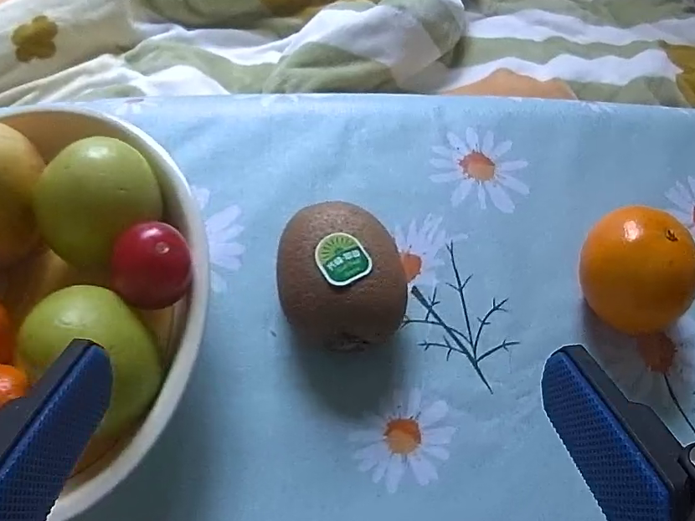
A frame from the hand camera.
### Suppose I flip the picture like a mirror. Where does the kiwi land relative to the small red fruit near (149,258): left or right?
left

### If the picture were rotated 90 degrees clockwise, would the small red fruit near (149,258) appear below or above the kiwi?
above

